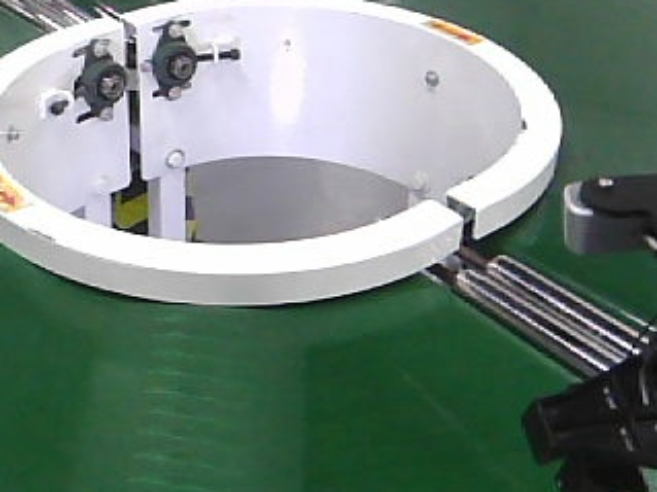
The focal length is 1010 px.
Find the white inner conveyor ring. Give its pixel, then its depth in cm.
(223, 149), 140.5 cm
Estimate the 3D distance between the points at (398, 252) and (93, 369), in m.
0.264
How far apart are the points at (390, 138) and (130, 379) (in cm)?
67.1
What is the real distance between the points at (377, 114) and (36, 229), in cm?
60.3
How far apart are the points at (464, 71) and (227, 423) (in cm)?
61.9
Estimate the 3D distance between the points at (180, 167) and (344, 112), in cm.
23.7
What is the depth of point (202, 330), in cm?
79.5
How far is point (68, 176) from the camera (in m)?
1.263
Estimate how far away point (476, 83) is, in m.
1.179
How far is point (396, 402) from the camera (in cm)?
73.0
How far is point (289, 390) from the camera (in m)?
0.743
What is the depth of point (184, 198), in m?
1.412
